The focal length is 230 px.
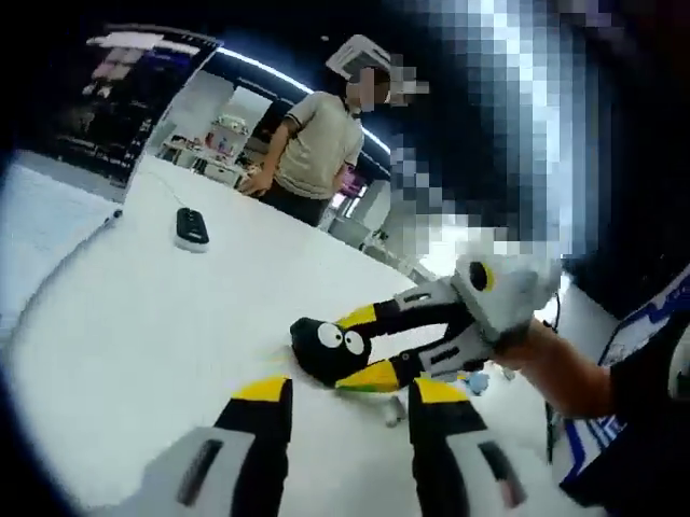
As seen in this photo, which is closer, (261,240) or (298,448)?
(298,448)

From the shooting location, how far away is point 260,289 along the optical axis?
245mm

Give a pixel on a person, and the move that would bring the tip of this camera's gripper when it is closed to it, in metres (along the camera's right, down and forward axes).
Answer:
(318, 147), offset (-0.135, -0.609, 0.769)

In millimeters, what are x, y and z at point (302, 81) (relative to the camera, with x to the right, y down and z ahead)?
(-728, -2954, 2515)

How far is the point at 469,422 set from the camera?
0.064m

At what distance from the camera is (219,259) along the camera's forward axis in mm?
245

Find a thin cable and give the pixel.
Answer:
(65, 259)

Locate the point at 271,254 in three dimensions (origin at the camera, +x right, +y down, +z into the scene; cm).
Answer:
(-13.5, -3.1, 37.4)

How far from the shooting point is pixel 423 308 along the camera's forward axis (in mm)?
199

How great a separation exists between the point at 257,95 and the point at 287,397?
13.946 feet

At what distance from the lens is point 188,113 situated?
2860 mm

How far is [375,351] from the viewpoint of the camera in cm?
26.9

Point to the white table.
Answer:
(151, 323)

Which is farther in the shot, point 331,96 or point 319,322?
point 331,96

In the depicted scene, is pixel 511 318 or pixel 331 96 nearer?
pixel 511 318

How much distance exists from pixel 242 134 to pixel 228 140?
25.1cm

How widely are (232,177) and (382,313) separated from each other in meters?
2.767

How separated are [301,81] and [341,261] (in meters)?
3.526

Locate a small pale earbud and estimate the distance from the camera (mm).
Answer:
(397, 408), 165 mm

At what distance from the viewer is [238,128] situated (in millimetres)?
2759

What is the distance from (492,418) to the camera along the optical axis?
0.244m
